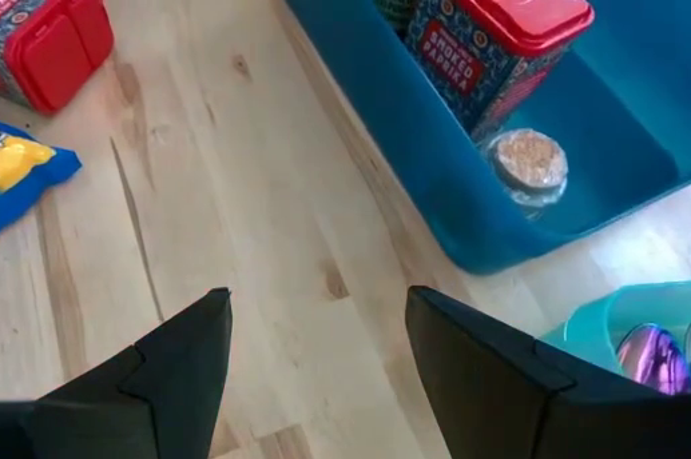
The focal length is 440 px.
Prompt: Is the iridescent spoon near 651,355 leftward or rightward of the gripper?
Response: Right.

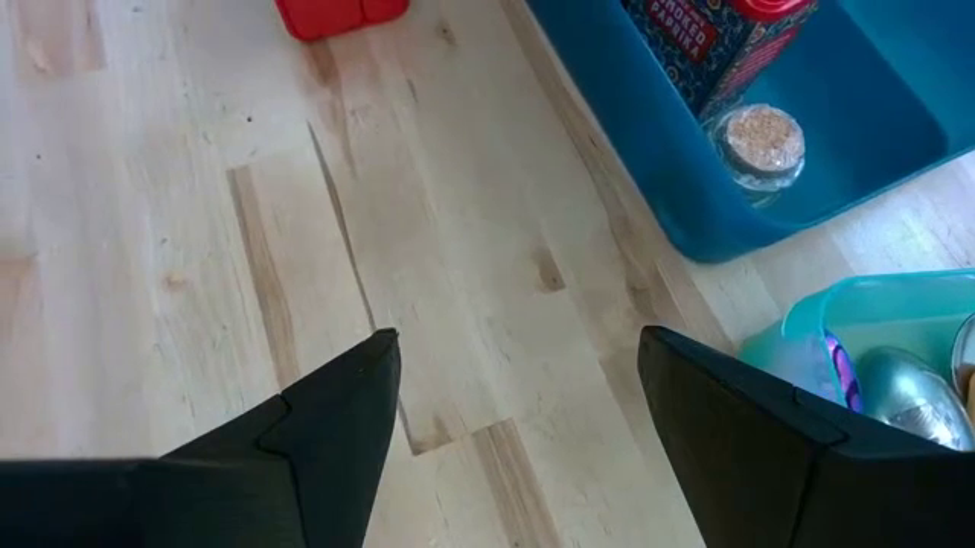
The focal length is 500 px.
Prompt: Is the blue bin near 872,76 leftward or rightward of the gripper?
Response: Right.

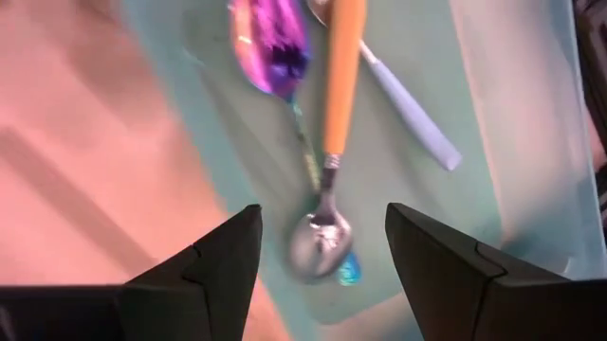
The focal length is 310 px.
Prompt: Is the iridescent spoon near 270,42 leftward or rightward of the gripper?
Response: Left.

